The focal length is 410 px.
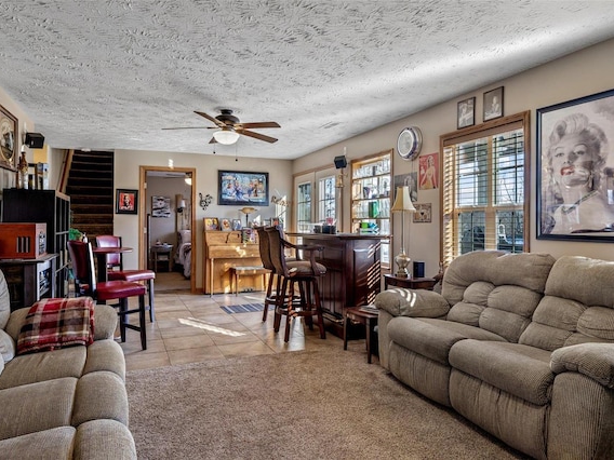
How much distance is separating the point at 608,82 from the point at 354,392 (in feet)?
8.84

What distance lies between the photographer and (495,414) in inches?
87.5

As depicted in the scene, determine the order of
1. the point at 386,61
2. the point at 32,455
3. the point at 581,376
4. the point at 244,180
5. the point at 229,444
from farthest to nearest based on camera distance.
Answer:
the point at 244,180, the point at 386,61, the point at 229,444, the point at 581,376, the point at 32,455

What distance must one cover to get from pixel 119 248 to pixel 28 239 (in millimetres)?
1867

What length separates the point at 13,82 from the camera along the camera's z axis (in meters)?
3.60

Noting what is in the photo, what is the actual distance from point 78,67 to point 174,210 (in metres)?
7.89

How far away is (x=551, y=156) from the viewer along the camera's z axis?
121 inches

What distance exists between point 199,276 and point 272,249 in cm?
351

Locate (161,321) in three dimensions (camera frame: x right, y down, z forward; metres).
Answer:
(-1.78, 1.12, 5.05)

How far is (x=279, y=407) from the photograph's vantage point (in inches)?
105

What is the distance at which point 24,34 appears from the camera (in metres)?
2.68

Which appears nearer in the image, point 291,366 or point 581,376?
point 581,376

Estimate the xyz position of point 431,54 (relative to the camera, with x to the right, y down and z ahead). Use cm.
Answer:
(91, -127, 300)

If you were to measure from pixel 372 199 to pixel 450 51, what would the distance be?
270 cm

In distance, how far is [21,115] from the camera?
4456 mm

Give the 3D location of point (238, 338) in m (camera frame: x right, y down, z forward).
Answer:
(-0.71, 1.13, 4.27)

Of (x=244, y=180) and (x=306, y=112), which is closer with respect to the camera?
(x=306, y=112)

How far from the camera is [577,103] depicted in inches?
114

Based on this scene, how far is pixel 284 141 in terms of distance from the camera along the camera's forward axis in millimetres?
6276

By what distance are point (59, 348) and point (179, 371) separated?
106cm

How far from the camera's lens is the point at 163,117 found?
4796mm

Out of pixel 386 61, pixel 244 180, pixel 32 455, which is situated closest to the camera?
pixel 32 455

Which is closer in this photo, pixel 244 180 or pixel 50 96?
pixel 50 96
